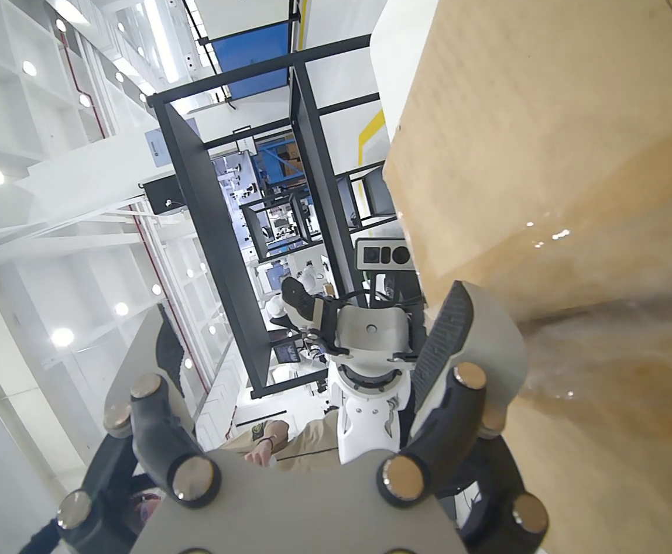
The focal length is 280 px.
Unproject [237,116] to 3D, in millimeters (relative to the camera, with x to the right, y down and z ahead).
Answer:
(-1313, -2116, 3584)

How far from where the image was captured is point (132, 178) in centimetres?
297.1

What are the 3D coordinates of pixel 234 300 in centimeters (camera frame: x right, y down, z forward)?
(-25.9, 6.9, 70.5)

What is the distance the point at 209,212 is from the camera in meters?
0.734

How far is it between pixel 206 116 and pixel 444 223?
4.302 metres

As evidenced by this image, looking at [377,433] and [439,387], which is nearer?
[439,387]

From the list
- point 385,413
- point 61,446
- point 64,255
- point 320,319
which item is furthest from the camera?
point 64,255

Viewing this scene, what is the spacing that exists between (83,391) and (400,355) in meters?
3.976

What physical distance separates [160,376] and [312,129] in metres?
0.699

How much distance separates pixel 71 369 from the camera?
2725 millimetres

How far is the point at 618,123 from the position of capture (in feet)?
0.187

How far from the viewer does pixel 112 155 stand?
2885 millimetres

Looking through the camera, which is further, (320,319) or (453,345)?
(320,319)

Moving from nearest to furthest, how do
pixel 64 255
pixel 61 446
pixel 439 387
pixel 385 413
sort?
pixel 439 387
pixel 385 413
pixel 61 446
pixel 64 255

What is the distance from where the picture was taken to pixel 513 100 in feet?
0.262

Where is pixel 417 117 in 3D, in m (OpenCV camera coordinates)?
(0.038, -0.073, 0.130)

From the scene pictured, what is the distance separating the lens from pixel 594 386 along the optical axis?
0.084 meters

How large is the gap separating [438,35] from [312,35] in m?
3.516

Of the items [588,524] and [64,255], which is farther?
[64,255]

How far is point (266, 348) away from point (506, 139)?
35.85 inches

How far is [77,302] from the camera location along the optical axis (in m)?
3.044

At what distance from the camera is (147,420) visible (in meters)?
0.068

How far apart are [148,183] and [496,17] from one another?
4.076 meters
